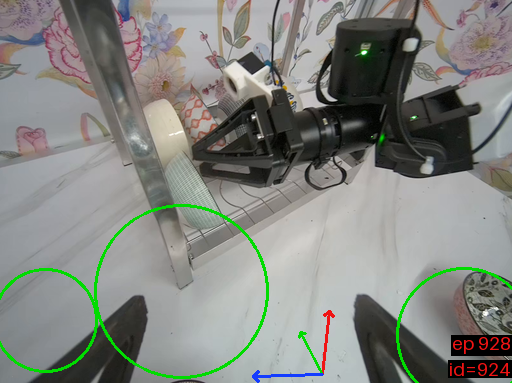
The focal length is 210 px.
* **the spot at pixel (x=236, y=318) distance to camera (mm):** 287
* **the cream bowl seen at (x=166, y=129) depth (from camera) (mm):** 308
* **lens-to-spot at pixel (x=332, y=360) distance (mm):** 275
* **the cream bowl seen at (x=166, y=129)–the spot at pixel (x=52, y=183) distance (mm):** 247
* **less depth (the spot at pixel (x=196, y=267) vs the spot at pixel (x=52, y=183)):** spot at pixel (x=196, y=267)
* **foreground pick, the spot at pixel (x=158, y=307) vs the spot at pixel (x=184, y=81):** spot at pixel (x=158, y=307)
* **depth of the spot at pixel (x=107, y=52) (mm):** 134
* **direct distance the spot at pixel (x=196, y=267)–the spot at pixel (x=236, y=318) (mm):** 84
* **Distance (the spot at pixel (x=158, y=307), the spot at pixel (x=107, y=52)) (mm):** 271
